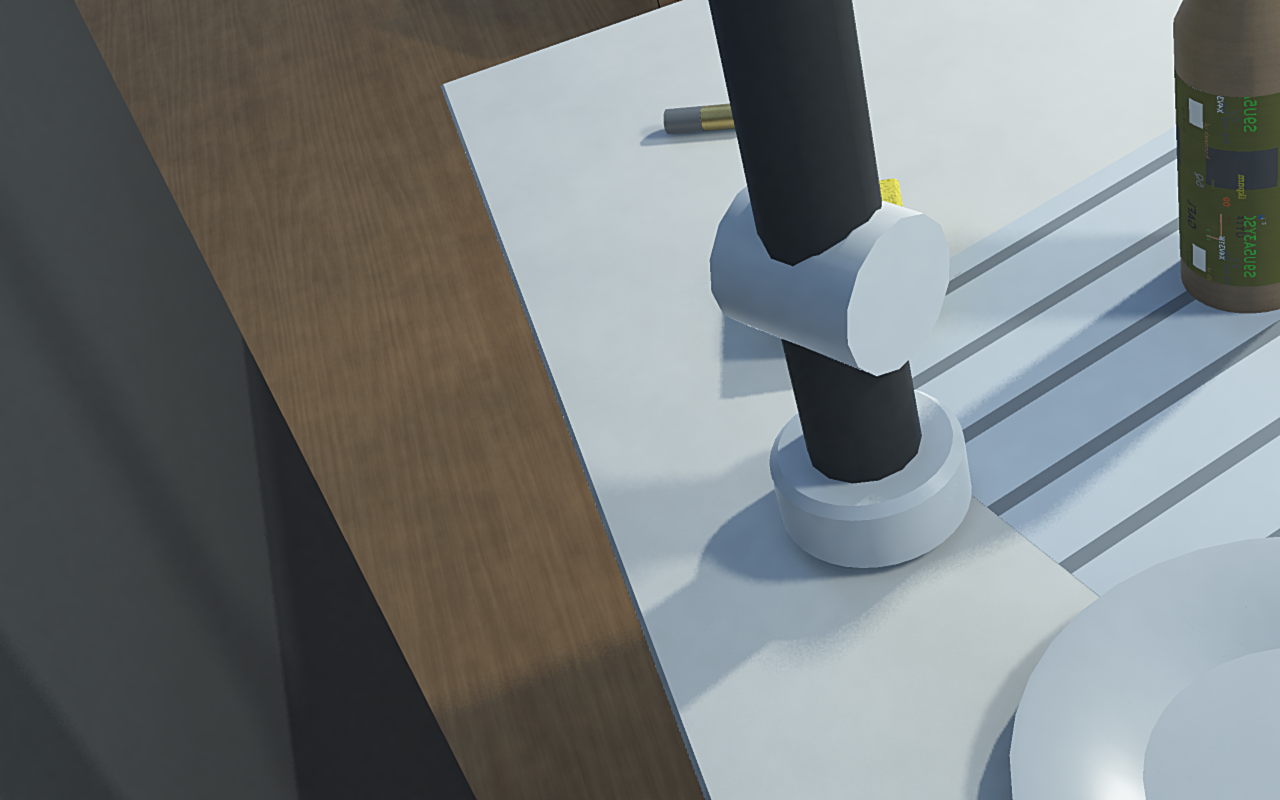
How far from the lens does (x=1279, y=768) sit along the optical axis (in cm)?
54.2

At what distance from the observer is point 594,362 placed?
799 mm

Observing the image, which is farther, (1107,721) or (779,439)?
(779,439)

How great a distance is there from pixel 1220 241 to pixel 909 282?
18.8cm

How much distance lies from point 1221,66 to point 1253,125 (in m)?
0.03

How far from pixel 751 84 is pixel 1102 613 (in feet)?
0.75

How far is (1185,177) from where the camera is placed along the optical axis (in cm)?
69.5

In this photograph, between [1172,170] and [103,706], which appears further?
[1172,170]

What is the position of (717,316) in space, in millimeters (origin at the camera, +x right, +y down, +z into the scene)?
(38, -41, 803)

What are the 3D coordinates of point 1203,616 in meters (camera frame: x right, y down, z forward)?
(0.201, 0.077, 0.588)

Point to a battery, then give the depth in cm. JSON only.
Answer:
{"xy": [698, 119], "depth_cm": 92.6}

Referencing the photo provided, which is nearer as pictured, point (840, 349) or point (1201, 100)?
point (840, 349)

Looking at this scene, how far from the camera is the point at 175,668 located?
0.68 m

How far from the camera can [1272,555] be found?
59.6 cm

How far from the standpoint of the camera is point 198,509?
2.701 feet

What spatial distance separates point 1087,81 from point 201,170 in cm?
191.1

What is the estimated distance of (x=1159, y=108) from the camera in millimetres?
847

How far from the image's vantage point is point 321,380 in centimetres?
205.4
